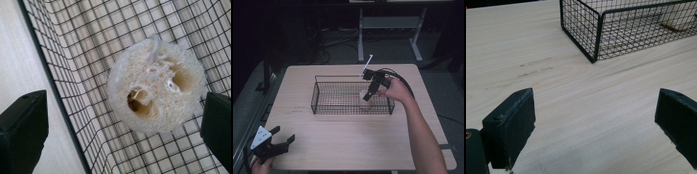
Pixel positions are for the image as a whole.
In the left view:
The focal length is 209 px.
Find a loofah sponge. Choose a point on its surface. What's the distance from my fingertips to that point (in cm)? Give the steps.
Where the fingertips would meet: pixel (120, 98), depth: about 11.2 cm
Loofah sponge: pixel (158, 86), depth: about 13.1 cm
Forward = object depth - fingertip depth = 13.1 - 11.2 = 1.9 cm
Right of the fingertips: about 2.5 cm
Down from the fingertips: about -0.7 cm
Straight-line distance = sqrt(forward^2 + right^2 + down^2) = sqrt(1.9^2 + 2.5^2 + (-0.7)^2) = 3.2 cm
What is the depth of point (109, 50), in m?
0.21
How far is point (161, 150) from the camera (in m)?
0.21
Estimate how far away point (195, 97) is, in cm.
13.3
